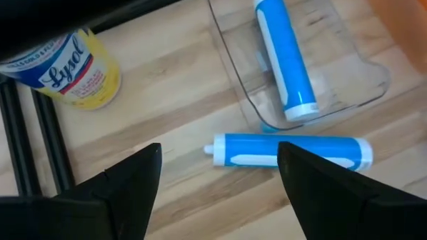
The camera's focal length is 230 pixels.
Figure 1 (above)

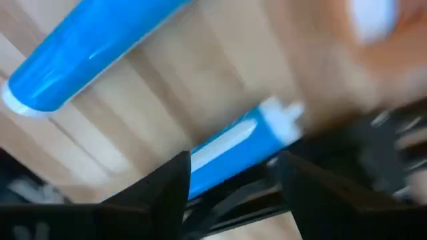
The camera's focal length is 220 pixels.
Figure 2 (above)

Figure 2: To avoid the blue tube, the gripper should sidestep right.
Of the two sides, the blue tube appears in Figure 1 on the right.
